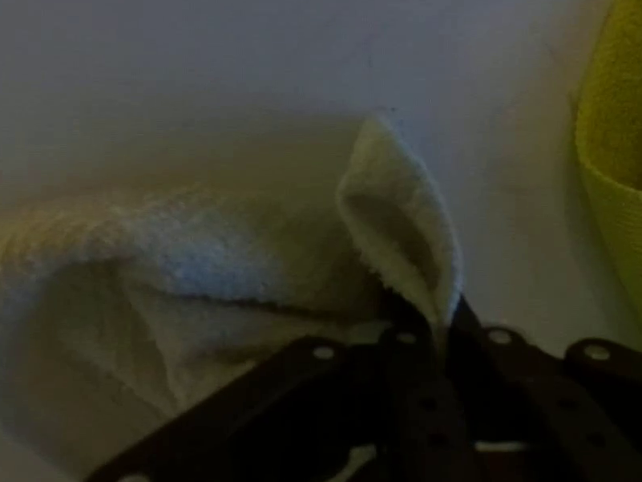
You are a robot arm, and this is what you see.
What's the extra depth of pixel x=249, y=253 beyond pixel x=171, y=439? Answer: 69 millimeters.
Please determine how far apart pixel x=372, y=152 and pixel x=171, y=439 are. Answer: 94 millimeters.
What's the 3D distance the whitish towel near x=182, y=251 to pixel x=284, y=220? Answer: 31 millimeters.
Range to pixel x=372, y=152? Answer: 160 millimeters.
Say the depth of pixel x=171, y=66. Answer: 164 millimeters.
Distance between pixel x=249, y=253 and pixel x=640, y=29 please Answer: 133 millimeters.
